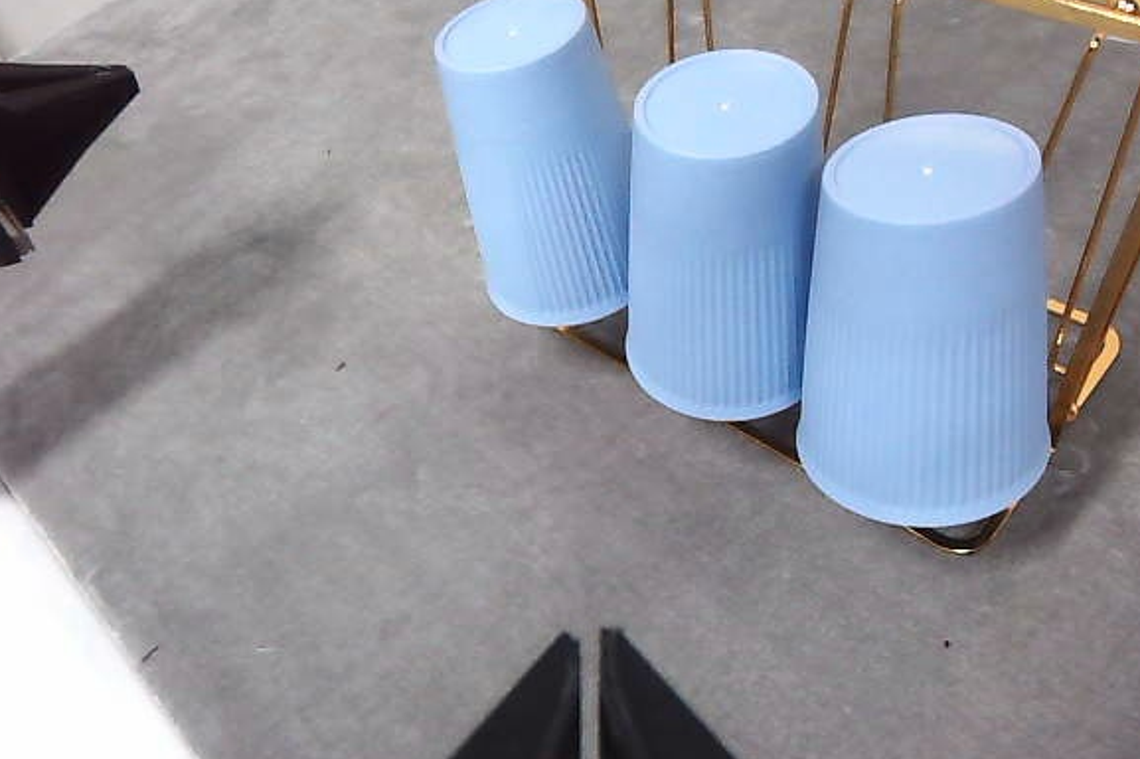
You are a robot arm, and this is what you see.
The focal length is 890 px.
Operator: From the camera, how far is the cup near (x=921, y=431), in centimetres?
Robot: about 26.8 cm
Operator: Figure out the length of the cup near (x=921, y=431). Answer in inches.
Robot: about 4.9 in
